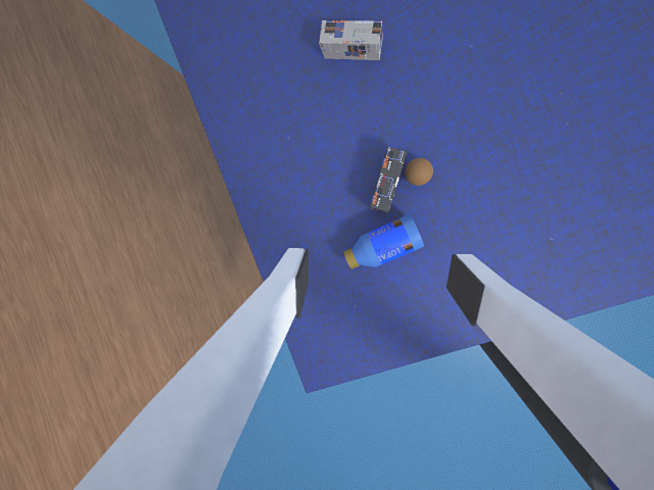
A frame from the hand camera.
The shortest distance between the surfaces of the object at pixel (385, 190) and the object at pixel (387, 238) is 1.4 cm.
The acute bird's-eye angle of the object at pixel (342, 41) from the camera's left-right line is 8°.
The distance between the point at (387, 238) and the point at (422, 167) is 11.1 cm.
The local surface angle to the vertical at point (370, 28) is 90°.
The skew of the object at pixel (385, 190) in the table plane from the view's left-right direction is 74°.
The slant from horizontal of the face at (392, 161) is 0°.
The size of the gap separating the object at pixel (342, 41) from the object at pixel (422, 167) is 16.8 cm.
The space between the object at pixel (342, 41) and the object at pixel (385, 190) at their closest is 14.6 cm.
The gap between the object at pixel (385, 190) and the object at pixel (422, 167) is 0.5 cm.
